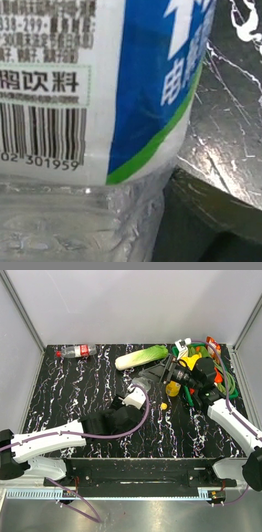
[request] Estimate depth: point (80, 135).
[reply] 2.9 in
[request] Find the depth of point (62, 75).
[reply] 2.6 in
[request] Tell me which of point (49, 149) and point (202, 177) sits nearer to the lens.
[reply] point (49, 149)
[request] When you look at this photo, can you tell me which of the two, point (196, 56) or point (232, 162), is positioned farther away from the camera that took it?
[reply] point (232, 162)
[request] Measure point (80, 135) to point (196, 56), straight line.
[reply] 0.9 in
